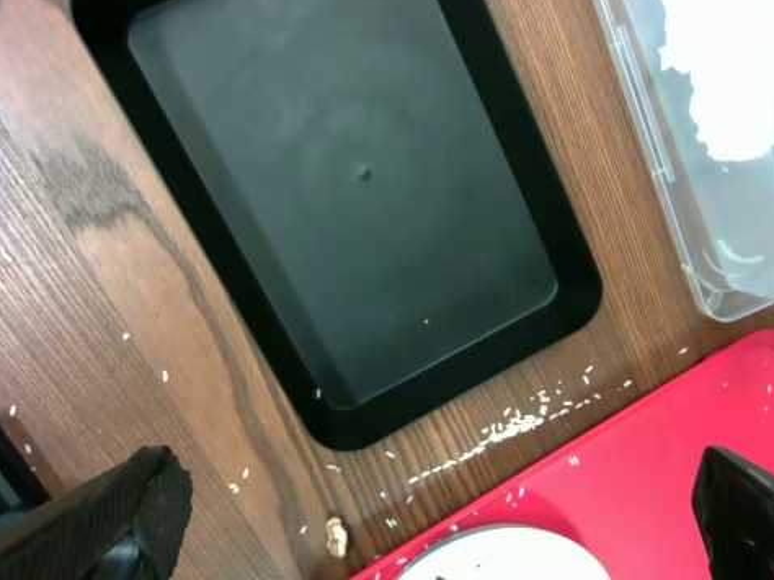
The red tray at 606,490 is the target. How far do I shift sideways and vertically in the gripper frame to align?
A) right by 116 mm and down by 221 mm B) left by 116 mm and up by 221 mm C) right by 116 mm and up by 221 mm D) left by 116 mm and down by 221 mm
A
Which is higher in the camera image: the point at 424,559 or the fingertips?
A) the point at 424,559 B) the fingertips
B
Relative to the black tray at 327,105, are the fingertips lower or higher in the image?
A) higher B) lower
B
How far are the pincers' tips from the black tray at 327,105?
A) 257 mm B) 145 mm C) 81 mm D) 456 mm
A
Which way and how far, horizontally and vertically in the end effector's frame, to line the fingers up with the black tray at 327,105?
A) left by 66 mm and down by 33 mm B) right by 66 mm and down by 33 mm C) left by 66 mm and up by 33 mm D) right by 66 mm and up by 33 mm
C
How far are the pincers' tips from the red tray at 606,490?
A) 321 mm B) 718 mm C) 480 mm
A
